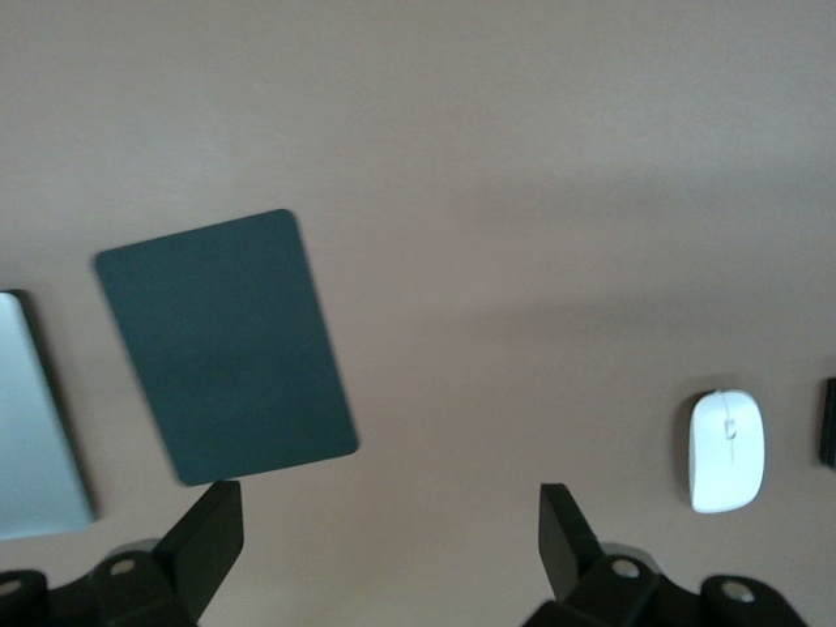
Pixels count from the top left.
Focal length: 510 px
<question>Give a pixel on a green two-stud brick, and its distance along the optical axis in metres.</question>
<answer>I don't see any green two-stud brick in this image.</answer>
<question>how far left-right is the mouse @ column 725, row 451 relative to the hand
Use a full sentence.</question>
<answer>The left-right offset of the mouse @ column 725, row 451 with respect to the end effector is 0.260 metres to the right.</answer>
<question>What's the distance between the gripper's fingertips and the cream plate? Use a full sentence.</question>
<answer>I can't tell, because I don't see any cream plate.</answer>
